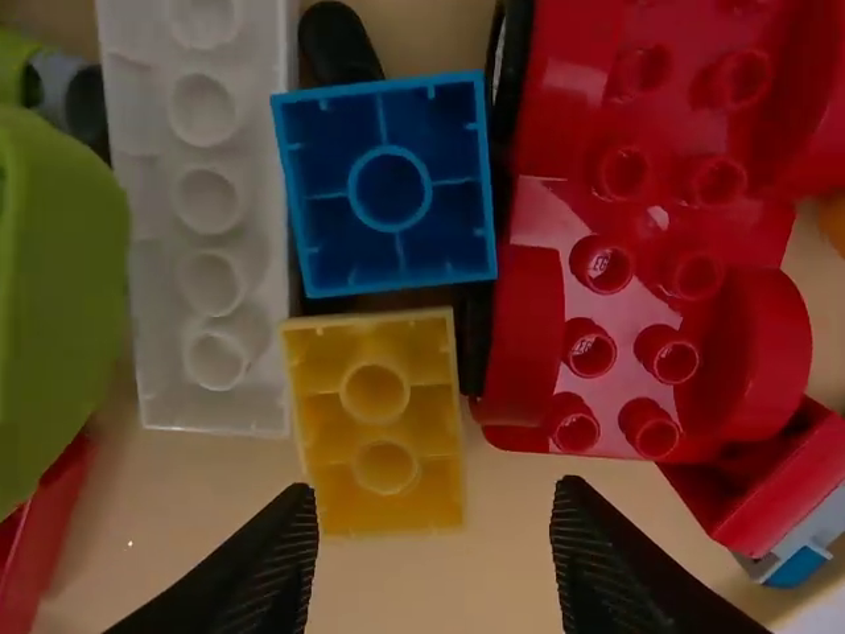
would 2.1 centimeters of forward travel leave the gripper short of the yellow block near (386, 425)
No.
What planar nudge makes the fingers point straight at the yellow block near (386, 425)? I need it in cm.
About 1.0 centimeters left and 1.1 centimeters up.
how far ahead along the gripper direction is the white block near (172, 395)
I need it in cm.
Approx. 2.2 centimeters.
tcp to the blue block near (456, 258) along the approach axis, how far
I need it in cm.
Roughly 1.5 centimeters ahead of the tips.
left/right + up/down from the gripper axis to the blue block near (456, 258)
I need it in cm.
Go 0.3 centimeters right and 4.3 centimeters up.
